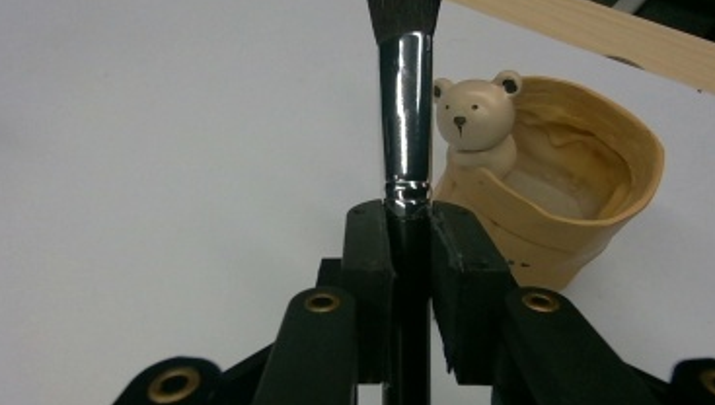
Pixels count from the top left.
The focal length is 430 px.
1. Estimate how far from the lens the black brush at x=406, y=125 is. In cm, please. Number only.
8.8
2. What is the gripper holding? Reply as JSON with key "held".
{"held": "black brush"}
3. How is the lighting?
dim and slightly grey
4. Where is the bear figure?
on the edge of the tan pot
